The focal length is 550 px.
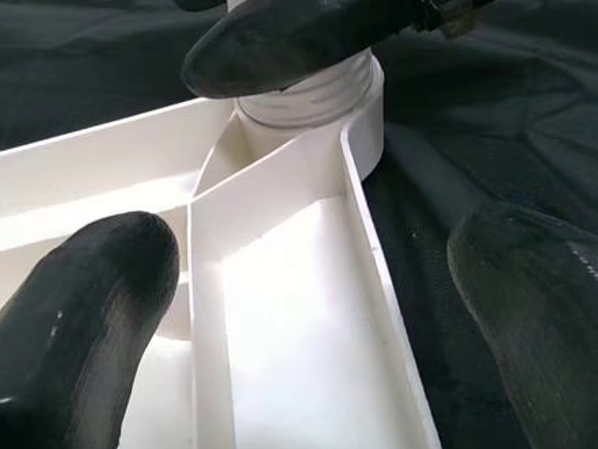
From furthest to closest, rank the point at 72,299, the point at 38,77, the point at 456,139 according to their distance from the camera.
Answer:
the point at 38,77
the point at 456,139
the point at 72,299

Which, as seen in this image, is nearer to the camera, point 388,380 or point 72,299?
point 72,299

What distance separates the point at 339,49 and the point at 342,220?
60mm

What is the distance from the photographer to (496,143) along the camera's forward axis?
0.197m

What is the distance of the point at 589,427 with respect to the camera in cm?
6.7

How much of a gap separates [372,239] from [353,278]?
0.023 metres

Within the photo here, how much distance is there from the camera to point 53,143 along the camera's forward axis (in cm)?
19.1

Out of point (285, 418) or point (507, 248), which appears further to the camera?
point (285, 418)

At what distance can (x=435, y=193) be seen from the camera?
0.622 feet

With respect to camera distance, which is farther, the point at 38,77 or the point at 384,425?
the point at 38,77

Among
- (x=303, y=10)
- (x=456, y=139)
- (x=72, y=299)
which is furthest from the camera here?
(x=456, y=139)

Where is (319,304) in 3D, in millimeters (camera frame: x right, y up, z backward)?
(6, -24, -166)

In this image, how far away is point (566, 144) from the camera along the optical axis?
191 millimetres

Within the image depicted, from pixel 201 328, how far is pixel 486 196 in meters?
0.102

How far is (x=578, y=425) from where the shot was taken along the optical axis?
6.8cm

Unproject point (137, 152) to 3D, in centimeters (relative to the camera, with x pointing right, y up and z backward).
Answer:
(-6.0, 2.7, -20.0)

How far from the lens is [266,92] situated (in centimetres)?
16.9

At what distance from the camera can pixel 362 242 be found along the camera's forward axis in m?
0.160

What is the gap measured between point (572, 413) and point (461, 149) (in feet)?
0.462

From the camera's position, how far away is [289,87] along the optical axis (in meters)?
0.158

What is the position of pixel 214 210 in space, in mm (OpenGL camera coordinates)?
(-27, 4, -172)

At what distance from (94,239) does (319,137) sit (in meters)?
0.108
